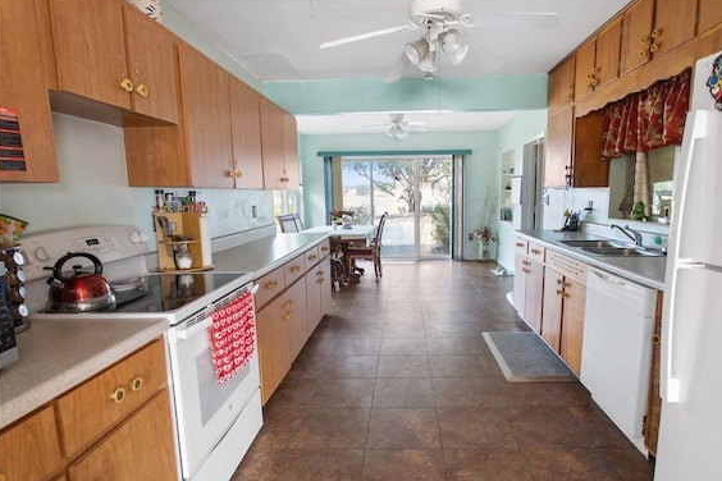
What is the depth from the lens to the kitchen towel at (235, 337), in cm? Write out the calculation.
Edge pixels: (250, 291), (219, 384)
True size parallel to the image plane ≈ 42.6 cm
Apparent size = √((250 - 219)² + (384 - 291)²) = 98 px
Focal length ≈ 410 px
Depth = focal length × true size / apparent size = 410 × 42.6 / 98 = 178.2 cm
